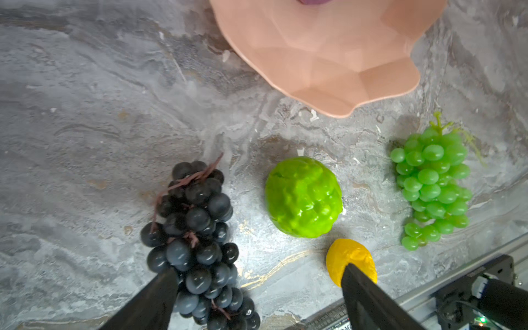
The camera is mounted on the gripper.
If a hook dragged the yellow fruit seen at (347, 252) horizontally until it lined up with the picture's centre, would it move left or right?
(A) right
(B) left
B
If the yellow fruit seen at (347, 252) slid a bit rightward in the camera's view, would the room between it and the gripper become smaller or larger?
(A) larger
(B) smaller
A
